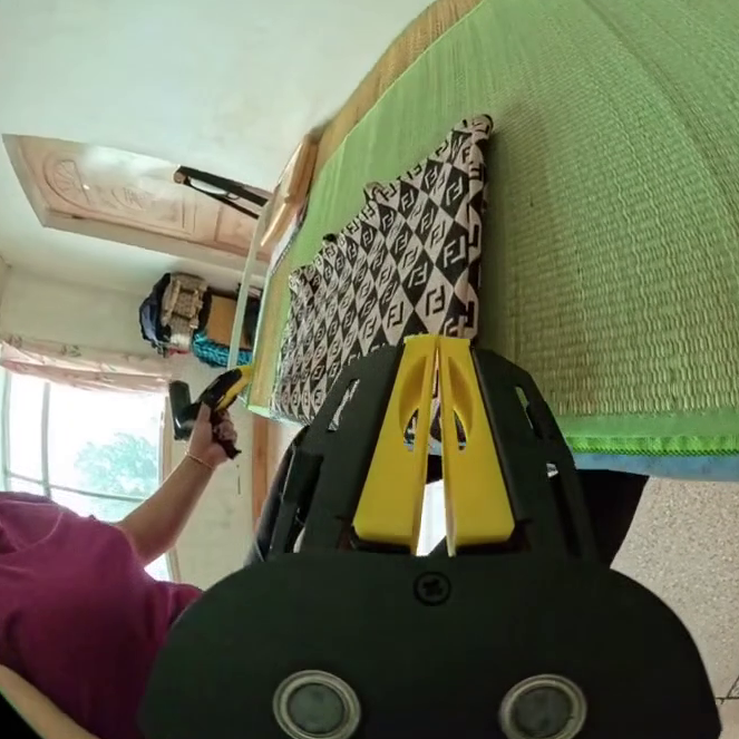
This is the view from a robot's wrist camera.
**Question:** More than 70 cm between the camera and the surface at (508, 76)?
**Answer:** no

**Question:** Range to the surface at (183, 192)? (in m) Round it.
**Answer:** 1.72 m

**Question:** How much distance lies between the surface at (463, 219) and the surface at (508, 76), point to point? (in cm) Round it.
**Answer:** 28 cm

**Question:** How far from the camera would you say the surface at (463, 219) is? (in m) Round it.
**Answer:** 0.29 m

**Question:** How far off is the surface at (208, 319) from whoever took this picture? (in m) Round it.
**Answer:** 2.92 m

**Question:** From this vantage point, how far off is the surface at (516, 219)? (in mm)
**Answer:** 277 mm

